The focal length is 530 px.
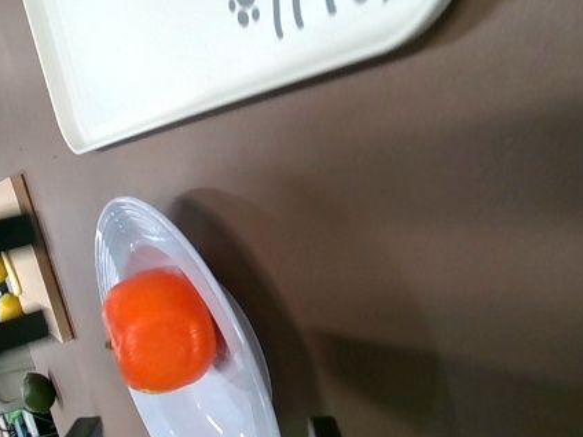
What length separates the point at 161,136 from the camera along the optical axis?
12.32 inches

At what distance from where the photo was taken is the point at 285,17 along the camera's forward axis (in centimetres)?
19.9

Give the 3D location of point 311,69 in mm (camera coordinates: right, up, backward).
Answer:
(6, 50, -184)

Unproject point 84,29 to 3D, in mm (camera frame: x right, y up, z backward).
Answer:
(-139, 127, -351)

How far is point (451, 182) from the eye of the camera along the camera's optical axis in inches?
6.54

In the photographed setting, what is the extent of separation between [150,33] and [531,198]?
0.215 metres

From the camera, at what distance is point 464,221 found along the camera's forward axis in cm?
16.7

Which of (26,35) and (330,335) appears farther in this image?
(26,35)

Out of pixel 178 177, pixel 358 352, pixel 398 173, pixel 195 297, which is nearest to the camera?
pixel 398 173

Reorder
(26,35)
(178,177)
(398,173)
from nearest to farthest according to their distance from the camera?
(398,173), (178,177), (26,35)

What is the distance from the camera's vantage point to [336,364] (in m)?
0.238

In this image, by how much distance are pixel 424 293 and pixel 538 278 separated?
0.042m

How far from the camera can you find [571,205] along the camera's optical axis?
0.140m

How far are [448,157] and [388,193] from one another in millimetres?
28

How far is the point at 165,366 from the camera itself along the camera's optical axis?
0.898ft

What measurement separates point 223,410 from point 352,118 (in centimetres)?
22.3

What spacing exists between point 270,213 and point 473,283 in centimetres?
10.3

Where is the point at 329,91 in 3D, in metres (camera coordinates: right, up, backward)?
(0.013, 0.046, -0.196)

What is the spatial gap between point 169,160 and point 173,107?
0.040m

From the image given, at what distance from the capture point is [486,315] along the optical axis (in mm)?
169

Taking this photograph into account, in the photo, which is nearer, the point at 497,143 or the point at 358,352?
the point at 497,143

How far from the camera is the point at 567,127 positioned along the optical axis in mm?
137

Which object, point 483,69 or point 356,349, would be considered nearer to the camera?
point 483,69
